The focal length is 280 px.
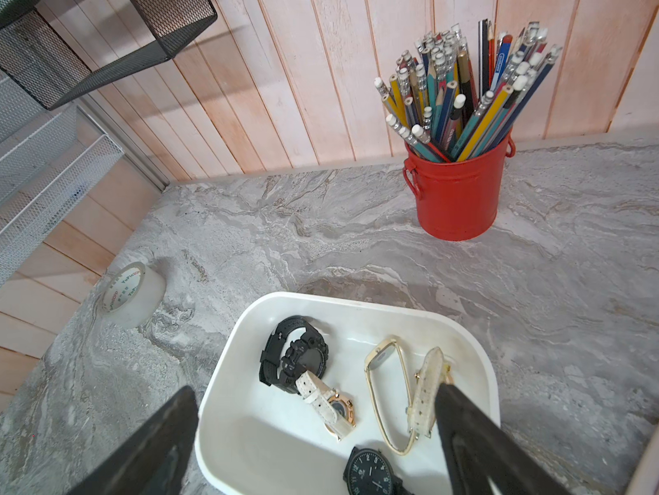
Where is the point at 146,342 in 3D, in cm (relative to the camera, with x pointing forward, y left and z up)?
(44.0, 29.9, -14.4)

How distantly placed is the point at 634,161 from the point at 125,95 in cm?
83.6

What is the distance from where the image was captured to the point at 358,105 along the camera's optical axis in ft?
1.47

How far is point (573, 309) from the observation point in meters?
0.27

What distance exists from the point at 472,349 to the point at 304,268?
9.67 inches

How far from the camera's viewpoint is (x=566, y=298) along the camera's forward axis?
0.27 meters

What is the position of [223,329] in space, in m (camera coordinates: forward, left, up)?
(0.397, 0.155, -0.111)

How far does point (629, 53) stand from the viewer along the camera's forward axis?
0.31 metres

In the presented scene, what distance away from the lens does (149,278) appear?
0.47m

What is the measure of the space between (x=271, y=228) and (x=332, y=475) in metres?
0.34

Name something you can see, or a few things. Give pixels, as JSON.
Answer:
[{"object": "box", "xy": [368, 302]}]

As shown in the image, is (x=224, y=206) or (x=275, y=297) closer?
(x=275, y=297)

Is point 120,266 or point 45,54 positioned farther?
point 120,266

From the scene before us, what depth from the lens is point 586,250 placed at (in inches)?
11.40

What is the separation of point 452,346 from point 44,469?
0.56 m

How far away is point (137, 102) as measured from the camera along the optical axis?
569 mm

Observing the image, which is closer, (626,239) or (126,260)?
(626,239)

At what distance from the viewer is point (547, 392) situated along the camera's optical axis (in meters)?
0.24
